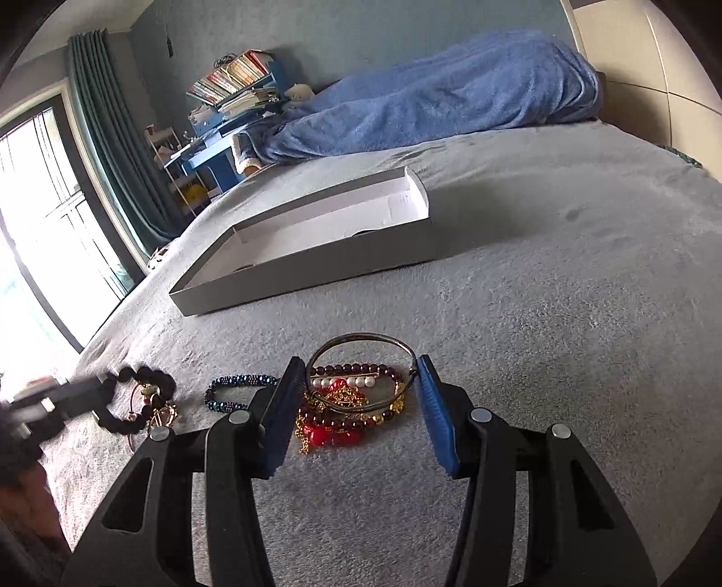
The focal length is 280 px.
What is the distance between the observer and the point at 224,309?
27.3 cm

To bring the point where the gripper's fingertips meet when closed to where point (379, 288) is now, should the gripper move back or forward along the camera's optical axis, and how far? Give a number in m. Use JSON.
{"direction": "forward", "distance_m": 0.085}

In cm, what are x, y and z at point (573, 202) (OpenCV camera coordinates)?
(23.2, -10.2, 21.9)

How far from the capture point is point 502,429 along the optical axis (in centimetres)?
6.7

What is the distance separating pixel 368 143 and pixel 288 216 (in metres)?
0.589

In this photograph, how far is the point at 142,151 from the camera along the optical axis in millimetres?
1409

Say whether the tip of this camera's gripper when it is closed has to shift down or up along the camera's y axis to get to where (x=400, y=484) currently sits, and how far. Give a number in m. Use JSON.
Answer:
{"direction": "down", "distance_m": 0.044}

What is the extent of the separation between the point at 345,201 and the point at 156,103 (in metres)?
2.497

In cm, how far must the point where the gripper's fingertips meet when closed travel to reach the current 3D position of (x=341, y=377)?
3.4

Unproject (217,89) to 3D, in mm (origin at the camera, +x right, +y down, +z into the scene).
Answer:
(-905, -1337, 1252)

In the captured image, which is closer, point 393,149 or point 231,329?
point 231,329

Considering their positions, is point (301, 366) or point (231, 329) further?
point (231, 329)

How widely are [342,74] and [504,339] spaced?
1.790 meters

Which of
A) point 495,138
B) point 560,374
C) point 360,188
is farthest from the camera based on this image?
point 495,138

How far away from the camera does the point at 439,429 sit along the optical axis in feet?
0.261

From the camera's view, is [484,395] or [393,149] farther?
[393,149]

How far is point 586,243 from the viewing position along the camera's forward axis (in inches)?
6.62

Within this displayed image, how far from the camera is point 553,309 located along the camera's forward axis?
139 millimetres

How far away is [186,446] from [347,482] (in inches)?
2.96

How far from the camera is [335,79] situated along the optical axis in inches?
51.72

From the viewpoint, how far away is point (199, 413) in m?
0.166

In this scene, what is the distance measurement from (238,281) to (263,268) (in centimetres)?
3.4

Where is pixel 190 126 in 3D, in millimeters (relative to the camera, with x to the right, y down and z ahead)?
(-1321, -1339, 1591)

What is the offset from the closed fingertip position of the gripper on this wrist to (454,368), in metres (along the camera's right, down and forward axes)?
(0.050, 0.002, 0.008)

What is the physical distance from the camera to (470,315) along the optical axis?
6.39 inches

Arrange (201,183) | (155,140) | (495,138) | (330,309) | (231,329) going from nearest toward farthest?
(330,309) → (231,329) → (495,138) → (155,140) → (201,183)

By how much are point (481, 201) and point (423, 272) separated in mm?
145
